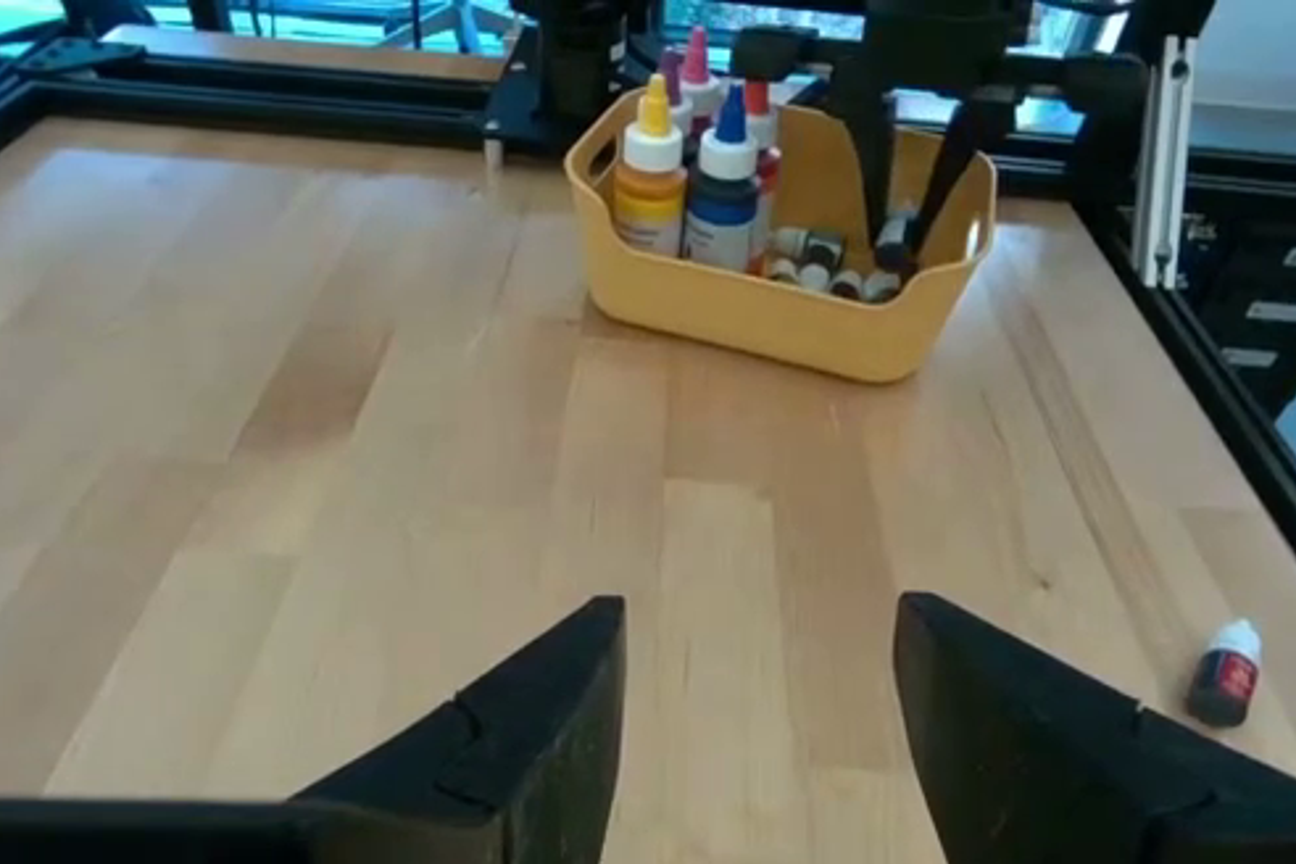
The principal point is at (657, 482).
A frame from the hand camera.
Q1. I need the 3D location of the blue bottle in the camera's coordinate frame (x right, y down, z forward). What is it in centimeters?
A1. (3.1, -13.8, 41.0)

